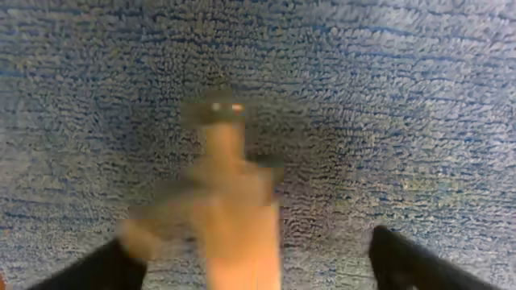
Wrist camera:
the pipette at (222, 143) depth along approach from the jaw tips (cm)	2.9
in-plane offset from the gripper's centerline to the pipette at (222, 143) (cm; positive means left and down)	1.5, -2.6
